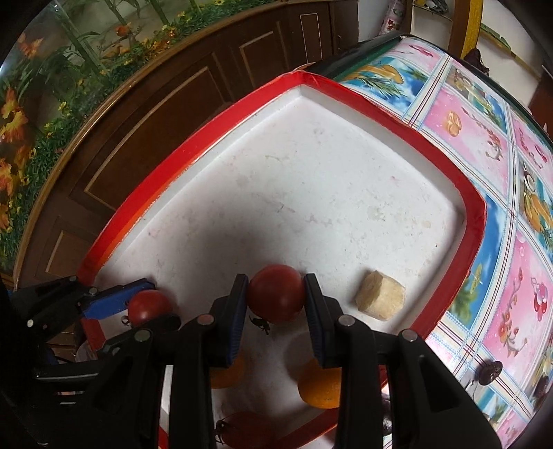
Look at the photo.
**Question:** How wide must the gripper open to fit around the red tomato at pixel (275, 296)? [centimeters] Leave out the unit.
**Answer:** 2.9

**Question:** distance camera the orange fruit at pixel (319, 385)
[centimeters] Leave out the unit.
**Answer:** 8.2

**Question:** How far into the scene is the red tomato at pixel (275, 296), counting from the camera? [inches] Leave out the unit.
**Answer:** 3.9

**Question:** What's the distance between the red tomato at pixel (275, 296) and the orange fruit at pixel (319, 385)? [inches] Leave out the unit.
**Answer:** 2.1

